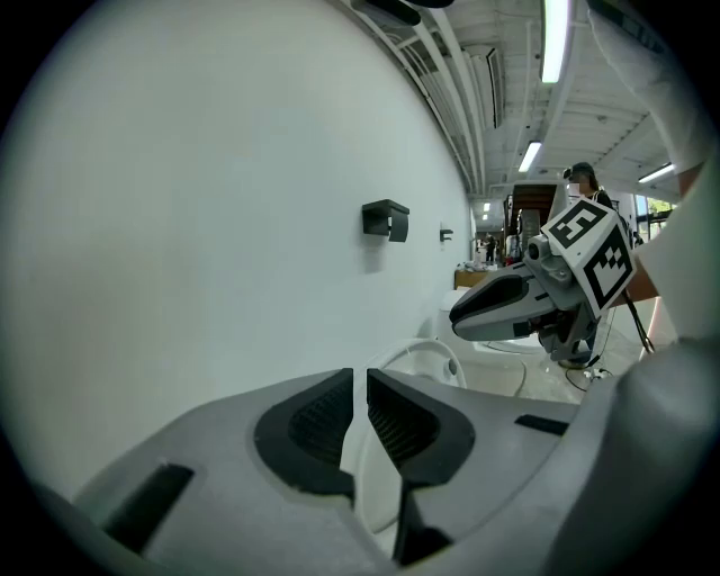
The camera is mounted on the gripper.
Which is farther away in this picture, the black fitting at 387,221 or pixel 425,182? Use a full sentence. When the black fitting at 387,221 and pixel 425,182 are compared by camera distance, the farther is pixel 425,182.
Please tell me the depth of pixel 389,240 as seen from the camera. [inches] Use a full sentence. From the viewpoint of this photo, pixel 389,240 is 21.5in away.
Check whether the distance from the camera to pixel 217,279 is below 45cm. Yes.
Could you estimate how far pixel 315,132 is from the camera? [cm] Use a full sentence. The distance from the camera to pixel 315,132 is 37.6cm.
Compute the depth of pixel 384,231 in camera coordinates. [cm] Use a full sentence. Along the camera's viewing axis, pixel 384,231 is 54.5cm out.
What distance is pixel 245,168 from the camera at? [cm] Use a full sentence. From the viewpoint of this photo, pixel 245,168 is 26.8cm away.
